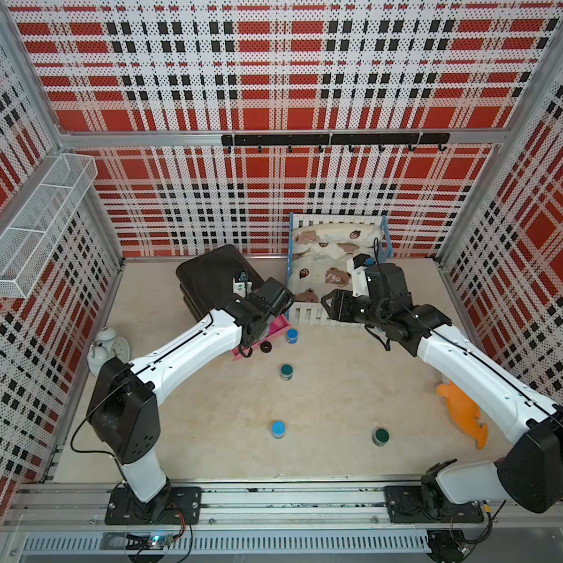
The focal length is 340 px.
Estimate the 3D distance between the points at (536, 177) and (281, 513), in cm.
100.1
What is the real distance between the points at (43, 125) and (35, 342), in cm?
54.5
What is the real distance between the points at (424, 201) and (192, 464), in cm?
101.9
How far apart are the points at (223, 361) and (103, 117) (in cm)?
71.7
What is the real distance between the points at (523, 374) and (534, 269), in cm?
27.4
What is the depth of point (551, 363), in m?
0.807
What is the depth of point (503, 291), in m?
0.969
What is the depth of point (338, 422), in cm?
87.4
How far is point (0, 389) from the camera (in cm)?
72.9
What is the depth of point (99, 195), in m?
1.091
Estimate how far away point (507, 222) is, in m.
0.951
